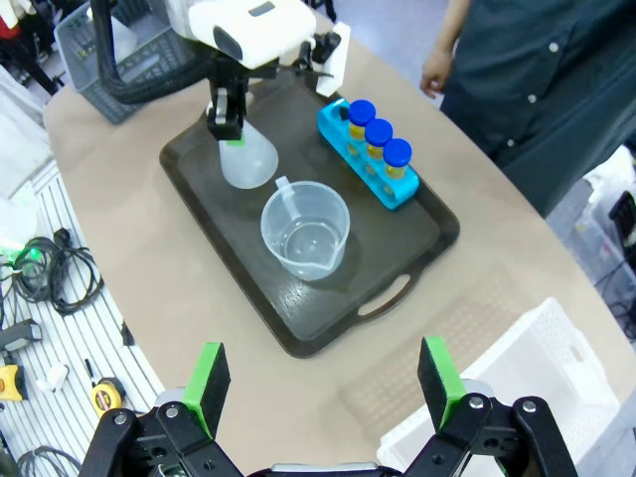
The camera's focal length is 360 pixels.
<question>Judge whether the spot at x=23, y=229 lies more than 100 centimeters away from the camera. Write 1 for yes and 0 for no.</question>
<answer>0</answer>
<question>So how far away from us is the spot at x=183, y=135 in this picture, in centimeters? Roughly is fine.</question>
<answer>53 centimeters</answer>
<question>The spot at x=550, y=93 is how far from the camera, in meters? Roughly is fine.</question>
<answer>0.44 meters</answer>
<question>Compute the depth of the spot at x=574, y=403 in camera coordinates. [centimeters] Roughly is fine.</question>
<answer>40 centimeters</answer>
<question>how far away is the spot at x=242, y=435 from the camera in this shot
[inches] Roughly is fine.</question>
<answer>17 inches</answer>
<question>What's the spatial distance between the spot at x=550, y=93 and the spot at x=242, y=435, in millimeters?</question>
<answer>667 millimeters</answer>
